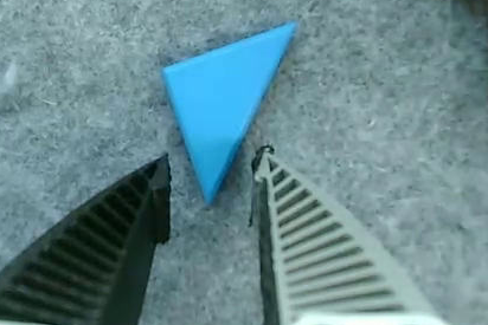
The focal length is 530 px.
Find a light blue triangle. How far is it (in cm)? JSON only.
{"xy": [223, 102], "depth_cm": 12.8}
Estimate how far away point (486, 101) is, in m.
0.126
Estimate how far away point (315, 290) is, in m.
0.083
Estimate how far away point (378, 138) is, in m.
0.129
